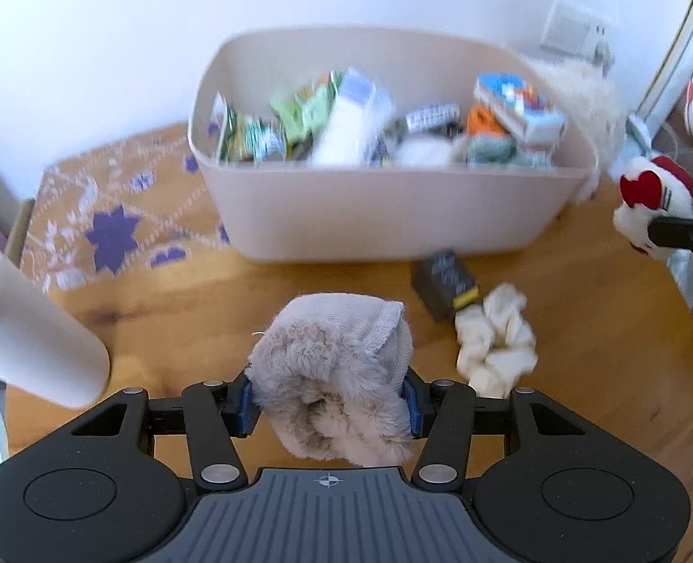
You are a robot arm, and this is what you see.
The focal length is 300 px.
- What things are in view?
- A pale bin full of assorted items, a fuzzy light-coloured item held in a black gripper, a small dark box, a cream scrunchie, a white cylinder, a red and white object at the right and a wall outlet.
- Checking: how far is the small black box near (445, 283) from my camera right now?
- 217 mm.
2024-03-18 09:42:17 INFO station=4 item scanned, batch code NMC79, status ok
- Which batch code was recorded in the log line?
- NMC79
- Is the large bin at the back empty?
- No
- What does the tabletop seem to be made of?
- Wood, or something wood-look
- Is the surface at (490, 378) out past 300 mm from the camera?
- No.
